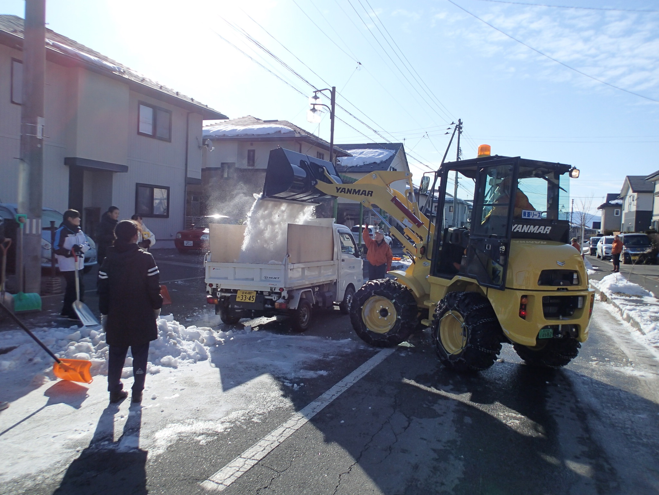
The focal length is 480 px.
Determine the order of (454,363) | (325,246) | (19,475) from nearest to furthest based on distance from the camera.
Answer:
(19,475) → (454,363) → (325,246)

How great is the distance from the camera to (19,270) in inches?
318

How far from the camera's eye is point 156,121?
63.3ft

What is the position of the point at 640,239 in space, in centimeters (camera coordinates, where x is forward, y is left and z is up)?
(2959, -1921, 47)

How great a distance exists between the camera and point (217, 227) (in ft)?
27.9

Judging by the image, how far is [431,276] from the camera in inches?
272

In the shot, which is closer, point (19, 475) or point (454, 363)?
point (19, 475)

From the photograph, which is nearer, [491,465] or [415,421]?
[491,465]

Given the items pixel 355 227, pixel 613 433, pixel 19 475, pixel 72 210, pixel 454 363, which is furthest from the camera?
pixel 355 227

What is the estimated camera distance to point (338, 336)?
7770 mm

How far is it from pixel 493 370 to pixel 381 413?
234cm

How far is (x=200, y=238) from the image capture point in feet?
60.5

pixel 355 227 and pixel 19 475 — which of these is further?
pixel 355 227

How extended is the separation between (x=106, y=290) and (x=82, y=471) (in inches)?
66.5

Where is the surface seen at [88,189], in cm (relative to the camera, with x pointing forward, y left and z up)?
(1742, 877, 210)

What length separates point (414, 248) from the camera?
311 inches

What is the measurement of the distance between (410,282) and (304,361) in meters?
2.07

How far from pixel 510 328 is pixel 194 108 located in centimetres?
1839

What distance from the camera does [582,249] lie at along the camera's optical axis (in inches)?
828

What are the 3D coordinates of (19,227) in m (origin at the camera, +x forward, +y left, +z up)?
(8.08, 5.23, 0.34)

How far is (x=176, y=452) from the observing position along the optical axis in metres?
3.70

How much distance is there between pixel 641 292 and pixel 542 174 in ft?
32.9

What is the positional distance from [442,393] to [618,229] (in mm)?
66891
